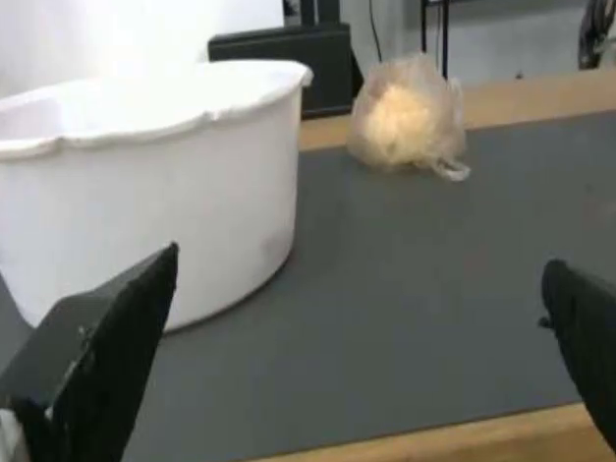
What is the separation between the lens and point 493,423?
7.82 inches

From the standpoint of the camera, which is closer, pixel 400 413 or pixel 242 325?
pixel 400 413

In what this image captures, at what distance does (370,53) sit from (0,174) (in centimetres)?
292.6

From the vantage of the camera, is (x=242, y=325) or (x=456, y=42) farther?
(x=456, y=42)

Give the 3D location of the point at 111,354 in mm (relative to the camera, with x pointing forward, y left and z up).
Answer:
(96, 39, -19)

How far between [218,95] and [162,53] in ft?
1.413

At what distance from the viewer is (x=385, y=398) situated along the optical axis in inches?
8.49

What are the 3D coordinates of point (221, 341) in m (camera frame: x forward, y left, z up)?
(0.266, 0.048, -0.046)

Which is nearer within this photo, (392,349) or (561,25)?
(392,349)

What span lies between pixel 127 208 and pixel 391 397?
0.147m

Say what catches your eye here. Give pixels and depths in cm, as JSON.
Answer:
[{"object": "translucent ball", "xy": [406, 120], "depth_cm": 45.3}]

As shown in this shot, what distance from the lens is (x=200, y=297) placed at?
10.95 inches

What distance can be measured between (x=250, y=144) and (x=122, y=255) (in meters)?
0.081

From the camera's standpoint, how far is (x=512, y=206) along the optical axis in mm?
377

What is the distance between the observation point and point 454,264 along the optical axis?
30.9 centimetres

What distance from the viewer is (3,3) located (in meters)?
0.768

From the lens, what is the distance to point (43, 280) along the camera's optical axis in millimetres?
267

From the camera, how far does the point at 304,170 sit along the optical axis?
0.512 metres
